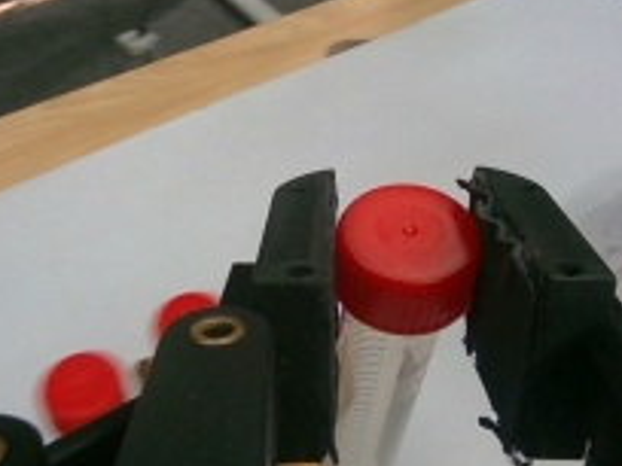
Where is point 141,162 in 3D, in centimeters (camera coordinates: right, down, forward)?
(-10.5, -4.4, 41.8)

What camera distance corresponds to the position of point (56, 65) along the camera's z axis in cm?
155.6

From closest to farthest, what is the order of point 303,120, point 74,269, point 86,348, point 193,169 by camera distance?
point 86,348 < point 74,269 < point 193,169 < point 303,120

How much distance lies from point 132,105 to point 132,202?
12.6cm

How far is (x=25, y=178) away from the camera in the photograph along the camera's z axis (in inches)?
17.19

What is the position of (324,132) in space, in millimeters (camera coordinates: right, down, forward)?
(10, -68, 442)

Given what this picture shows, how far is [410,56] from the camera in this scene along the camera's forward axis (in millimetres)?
508

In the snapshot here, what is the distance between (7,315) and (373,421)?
27.7 centimetres

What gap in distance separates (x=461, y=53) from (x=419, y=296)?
47.2cm

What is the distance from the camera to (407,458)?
0.957 ft

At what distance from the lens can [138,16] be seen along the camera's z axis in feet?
5.605

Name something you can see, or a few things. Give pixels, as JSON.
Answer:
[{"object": "clear tube", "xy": [382, 400]}]

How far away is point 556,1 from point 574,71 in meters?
0.112

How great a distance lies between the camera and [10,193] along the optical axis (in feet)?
1.304

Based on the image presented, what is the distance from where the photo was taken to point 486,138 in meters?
0.444

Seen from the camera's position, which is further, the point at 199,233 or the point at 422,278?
the point at 199,233

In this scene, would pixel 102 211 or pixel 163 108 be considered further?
pixel 163 108

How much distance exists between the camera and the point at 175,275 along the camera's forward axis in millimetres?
359
